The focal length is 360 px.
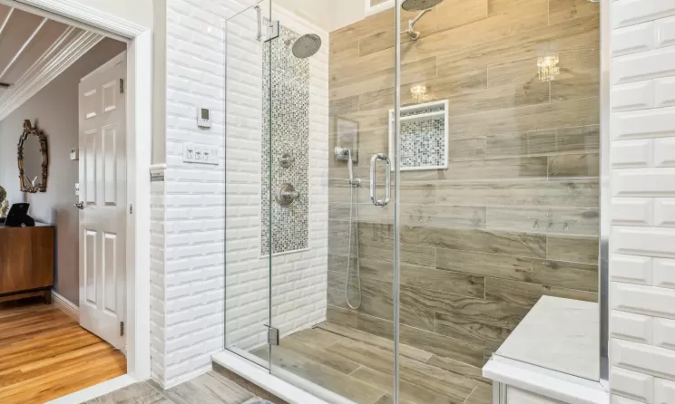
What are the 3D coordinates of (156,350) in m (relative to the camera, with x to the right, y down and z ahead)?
(-1.01, 0.83, 2.01)

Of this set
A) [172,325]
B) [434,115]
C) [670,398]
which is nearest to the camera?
[670,398]

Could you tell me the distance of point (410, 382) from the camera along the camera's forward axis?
201cm

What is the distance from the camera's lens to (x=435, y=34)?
2.36m

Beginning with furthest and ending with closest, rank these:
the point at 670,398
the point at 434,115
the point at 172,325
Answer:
the point at 434,115 > the point at 172,325 > the point at 670,398

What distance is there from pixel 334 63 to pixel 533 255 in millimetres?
1748

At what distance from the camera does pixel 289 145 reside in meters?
2.33

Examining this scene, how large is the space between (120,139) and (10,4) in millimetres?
931

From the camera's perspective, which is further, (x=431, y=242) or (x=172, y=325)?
(x=431, y=242)

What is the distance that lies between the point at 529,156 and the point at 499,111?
0.32 meters

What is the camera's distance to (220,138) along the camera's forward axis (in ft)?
7.26

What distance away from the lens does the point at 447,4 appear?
230cm

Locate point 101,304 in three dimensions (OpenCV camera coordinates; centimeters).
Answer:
(-174, 76, 265)

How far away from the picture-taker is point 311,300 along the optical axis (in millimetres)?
2423

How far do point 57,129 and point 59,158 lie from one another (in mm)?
284

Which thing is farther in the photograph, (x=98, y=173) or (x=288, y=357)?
(x=98, y=173)

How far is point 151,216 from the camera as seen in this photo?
6.69 feet

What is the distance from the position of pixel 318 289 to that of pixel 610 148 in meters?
1.86

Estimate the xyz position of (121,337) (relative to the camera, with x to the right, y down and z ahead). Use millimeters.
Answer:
(-1458, 913, 2432)

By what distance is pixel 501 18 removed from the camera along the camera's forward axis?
2.13 meters

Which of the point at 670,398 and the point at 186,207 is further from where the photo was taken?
the point at 186,207

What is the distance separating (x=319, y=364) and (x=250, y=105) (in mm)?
1603

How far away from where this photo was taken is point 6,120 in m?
4.89
